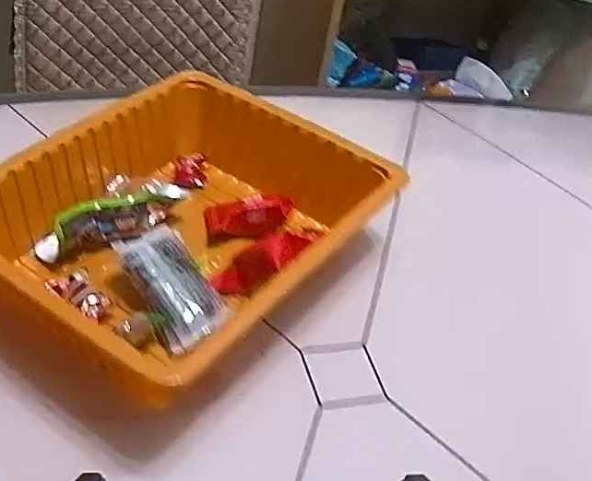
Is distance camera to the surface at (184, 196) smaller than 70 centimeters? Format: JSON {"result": true}
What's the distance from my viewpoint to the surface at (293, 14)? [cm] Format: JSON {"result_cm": 131.2}
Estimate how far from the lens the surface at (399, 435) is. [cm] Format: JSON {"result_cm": 40.7}
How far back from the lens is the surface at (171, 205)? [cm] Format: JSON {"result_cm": 53.0}
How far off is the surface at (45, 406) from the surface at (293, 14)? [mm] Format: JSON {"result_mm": 1091}
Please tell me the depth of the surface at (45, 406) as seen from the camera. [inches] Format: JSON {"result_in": 14.8}
